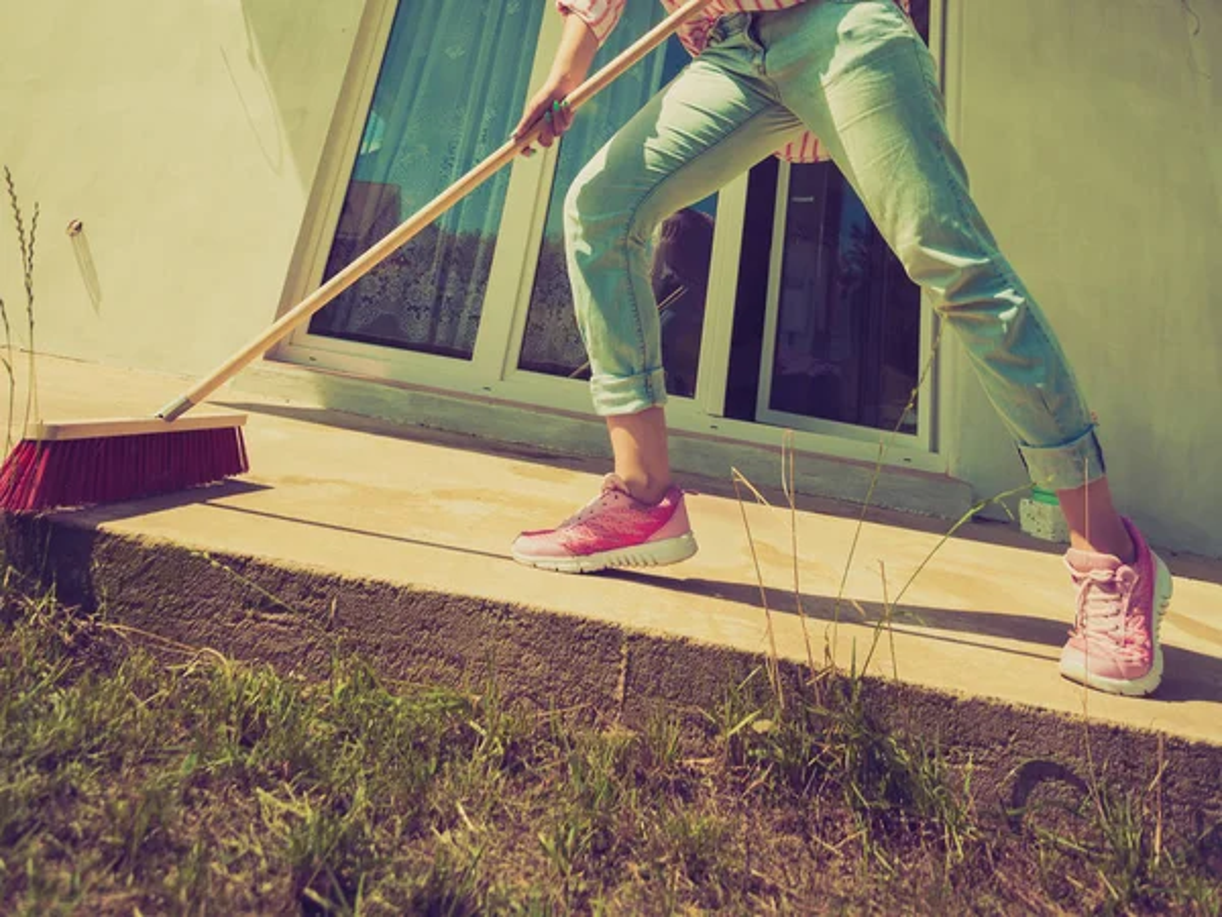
The segment joining the rolled jeans cuff seen at (1066, 463) and the pink sneaker seen at (612, 534) has a length of 2.1 feet.
The segment joining the point at (104, 722) and the white shoe sole seen at (618, 557) has a length of 2.3 feet.
The segment joining the point at (732, 76) and the point at (247, 565) has a length of 3.2 feet.
